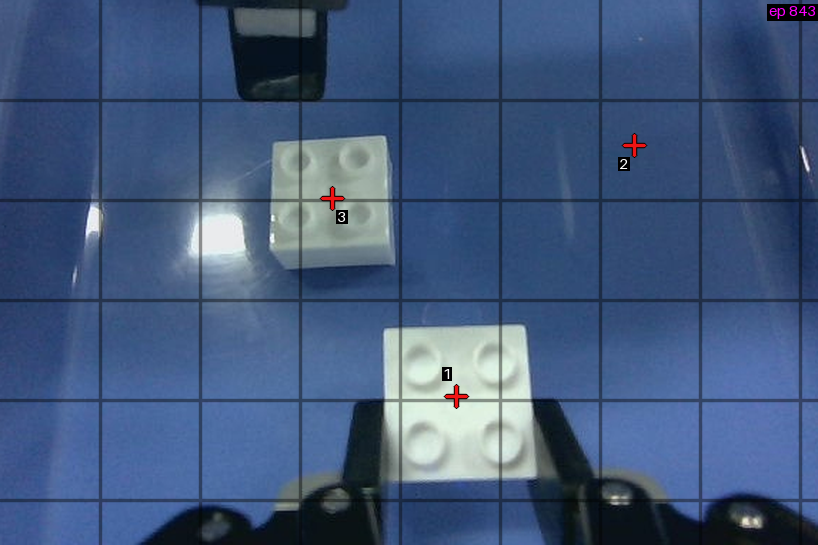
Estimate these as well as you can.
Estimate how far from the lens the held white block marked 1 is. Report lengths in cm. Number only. 14.1
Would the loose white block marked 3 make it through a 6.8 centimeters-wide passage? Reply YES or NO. YES
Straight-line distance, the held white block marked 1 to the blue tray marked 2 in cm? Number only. 10.2
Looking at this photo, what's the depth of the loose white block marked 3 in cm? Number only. 17.6
